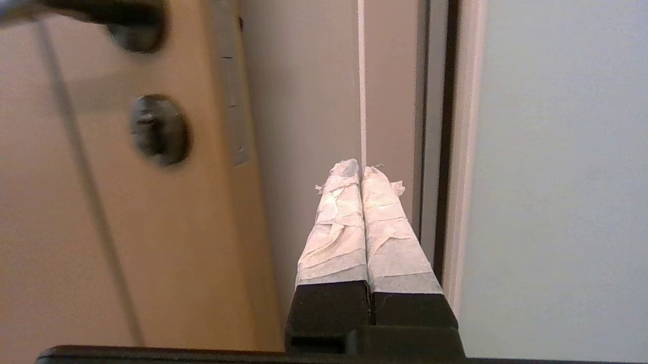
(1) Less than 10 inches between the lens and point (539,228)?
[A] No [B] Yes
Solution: [A]
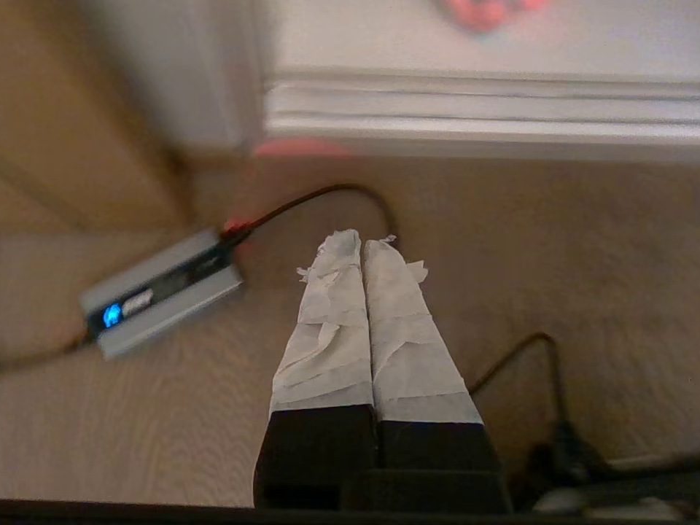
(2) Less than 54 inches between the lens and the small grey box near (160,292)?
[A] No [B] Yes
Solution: [B]
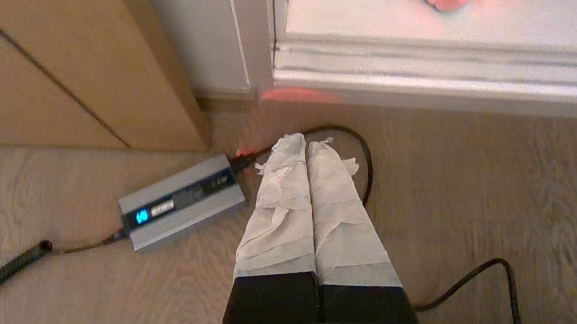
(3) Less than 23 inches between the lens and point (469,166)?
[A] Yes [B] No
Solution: [B]
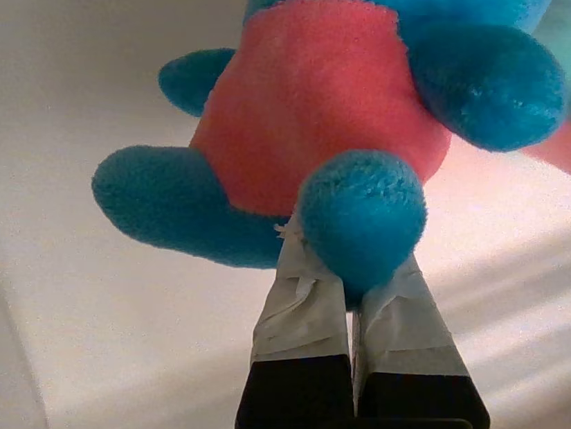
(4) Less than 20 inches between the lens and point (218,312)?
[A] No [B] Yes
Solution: [B]
